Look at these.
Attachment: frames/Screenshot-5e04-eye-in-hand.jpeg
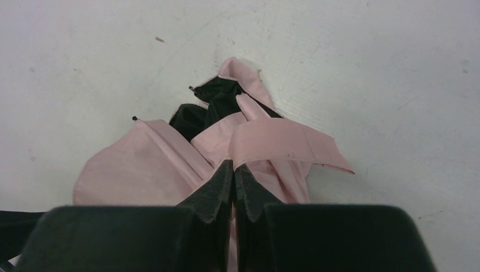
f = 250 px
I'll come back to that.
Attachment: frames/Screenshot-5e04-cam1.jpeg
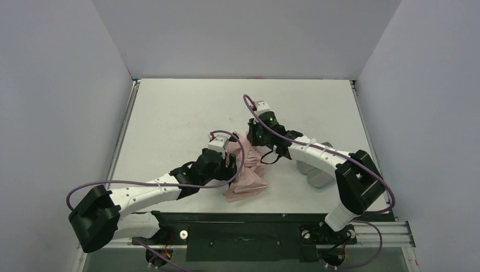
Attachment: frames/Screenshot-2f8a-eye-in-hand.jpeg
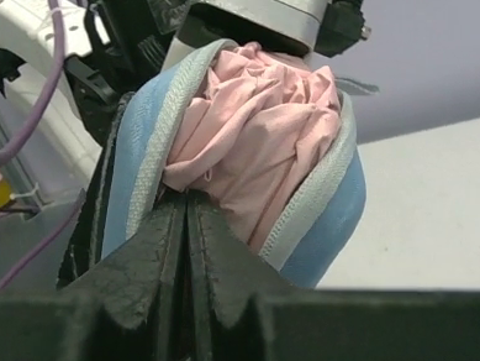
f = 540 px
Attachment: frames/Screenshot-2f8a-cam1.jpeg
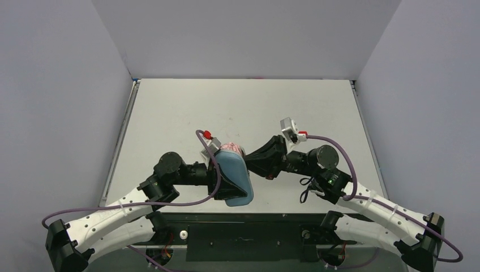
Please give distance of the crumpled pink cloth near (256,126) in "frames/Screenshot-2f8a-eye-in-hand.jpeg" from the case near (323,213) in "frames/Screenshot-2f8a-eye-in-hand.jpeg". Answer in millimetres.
27

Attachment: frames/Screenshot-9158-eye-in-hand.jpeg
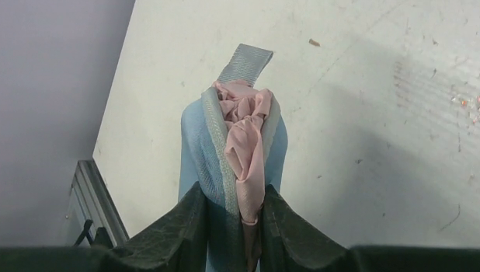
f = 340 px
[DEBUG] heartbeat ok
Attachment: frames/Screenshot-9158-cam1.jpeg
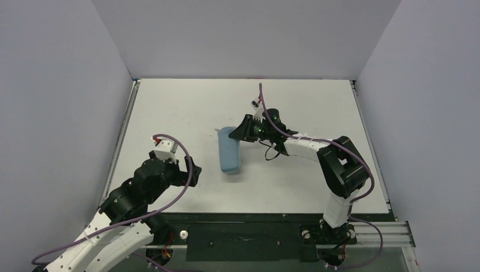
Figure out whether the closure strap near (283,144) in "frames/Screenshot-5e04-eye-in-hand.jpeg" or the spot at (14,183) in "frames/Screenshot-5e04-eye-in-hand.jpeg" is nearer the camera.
closure strap near (283,144) in "frames/Screenshot-5e04-eye-in-hand.jpeg"

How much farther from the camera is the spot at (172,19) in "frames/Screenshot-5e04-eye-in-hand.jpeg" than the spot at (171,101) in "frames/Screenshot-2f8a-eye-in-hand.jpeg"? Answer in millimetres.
159

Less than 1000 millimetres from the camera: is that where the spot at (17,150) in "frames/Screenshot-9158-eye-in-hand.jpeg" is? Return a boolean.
True

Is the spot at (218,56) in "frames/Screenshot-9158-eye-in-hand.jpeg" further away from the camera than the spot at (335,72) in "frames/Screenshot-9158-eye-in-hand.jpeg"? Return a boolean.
True

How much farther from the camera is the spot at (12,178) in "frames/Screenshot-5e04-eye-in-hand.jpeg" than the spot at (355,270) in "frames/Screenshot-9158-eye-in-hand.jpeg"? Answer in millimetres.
290

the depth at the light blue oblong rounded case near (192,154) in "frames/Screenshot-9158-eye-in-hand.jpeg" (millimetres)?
139

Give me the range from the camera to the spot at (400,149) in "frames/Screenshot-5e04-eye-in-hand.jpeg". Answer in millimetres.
222

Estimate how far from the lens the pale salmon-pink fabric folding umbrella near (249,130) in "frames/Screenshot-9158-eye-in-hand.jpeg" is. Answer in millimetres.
129

